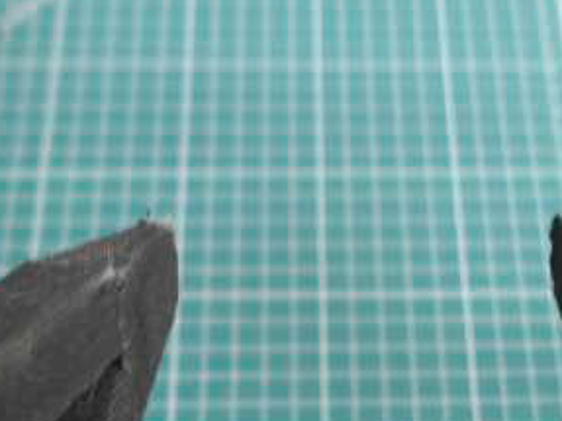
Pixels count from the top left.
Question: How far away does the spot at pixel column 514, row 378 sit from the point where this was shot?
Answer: 16.5 inches

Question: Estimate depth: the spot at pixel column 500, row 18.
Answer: 19.7 inches

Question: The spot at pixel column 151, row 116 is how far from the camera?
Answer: 18.7 inches

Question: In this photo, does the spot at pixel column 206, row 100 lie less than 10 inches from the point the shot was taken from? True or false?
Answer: false

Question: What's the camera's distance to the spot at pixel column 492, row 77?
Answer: 19.1 inches

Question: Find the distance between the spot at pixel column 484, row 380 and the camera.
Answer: 16.5 inches

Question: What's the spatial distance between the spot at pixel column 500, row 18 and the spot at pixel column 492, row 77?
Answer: 1.2 inches

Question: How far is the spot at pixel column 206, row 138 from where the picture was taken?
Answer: 18.5 inches

